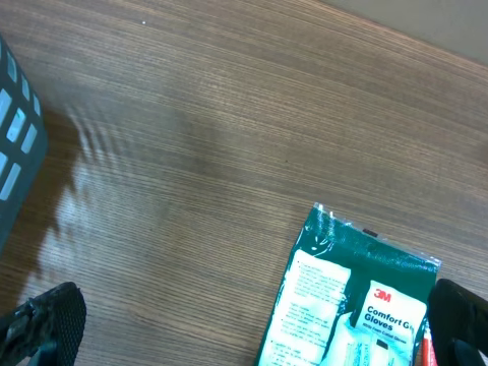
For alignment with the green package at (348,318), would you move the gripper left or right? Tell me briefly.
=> I'd say right.
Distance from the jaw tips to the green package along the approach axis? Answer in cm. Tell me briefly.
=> 13 cm ahead.
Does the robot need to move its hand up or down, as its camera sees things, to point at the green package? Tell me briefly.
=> Move the hand down.
